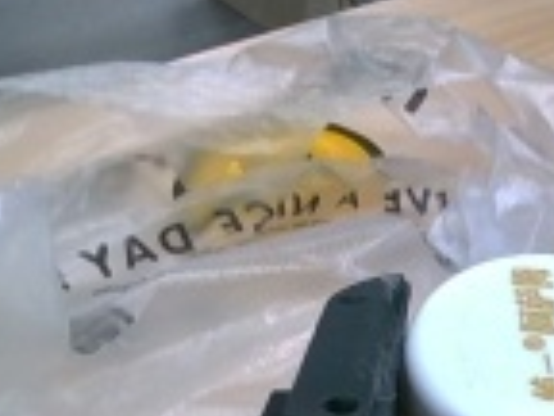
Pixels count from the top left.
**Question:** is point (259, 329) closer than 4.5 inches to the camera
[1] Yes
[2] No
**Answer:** [2] No

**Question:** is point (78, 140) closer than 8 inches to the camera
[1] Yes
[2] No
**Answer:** [2] No

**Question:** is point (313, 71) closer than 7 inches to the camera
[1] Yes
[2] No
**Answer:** [2] No

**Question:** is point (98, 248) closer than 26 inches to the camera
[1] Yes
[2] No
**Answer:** [1] Yes

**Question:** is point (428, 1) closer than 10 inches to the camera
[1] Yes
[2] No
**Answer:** [2] No

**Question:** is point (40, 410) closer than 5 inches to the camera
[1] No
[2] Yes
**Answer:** [1] No

